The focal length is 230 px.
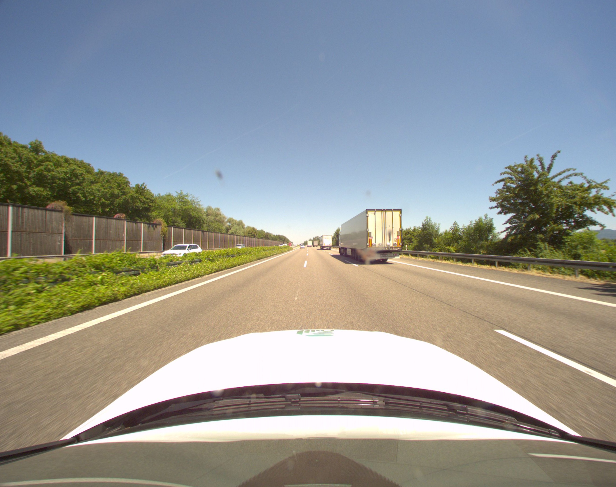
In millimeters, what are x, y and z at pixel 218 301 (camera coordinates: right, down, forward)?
(-2611, 1631, 6457)

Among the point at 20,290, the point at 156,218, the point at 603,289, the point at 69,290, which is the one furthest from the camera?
the point at 156,218

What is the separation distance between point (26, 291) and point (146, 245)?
3857 centimetres

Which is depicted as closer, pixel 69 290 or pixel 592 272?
pixel 69 290

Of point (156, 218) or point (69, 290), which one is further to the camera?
point (156, 218)

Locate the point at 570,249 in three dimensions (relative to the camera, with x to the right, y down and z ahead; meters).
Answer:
(14.77, 0.42, 13.19)

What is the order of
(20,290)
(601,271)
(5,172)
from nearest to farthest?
(20,290), (601,271), (5,172)

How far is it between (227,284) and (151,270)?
3.46m

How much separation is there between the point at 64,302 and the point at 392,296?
8197mm

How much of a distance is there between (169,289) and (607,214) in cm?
2218

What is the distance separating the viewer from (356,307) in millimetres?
5583

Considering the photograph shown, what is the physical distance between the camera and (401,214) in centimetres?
1577

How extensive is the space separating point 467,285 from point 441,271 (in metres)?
4.07

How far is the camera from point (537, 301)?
585 centimetres

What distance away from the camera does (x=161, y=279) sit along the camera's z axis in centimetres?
898

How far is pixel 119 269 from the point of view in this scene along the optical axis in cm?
824

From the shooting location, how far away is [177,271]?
1072 centimetres

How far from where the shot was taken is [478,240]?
17.9m

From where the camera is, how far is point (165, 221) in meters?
46.0

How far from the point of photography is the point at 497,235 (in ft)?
60.4

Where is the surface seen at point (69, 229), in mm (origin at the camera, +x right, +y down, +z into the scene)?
(-27833, -1392, 26470)

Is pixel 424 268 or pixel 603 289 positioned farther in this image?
pixel 424 268

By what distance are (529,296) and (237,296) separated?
8.23 metres
